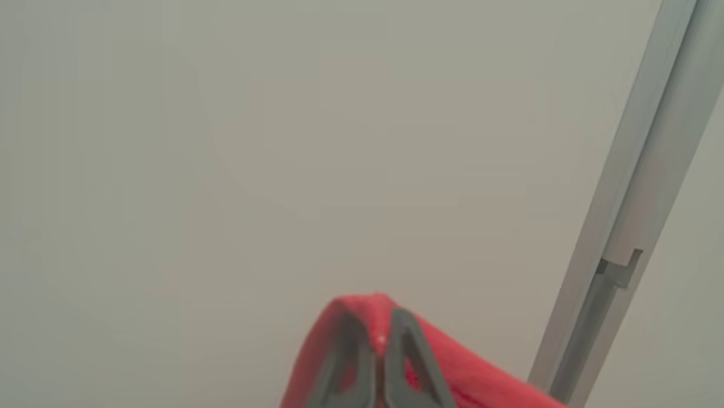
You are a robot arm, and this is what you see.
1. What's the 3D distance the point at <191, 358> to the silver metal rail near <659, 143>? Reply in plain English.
Looks like 35.9 centimeters.
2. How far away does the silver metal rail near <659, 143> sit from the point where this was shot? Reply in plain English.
Approximately 37.9 centimeters.
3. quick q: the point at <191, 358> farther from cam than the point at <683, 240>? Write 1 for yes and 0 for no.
0
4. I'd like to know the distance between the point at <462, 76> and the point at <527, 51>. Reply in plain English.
About 4.4 centimeters, straight-line.
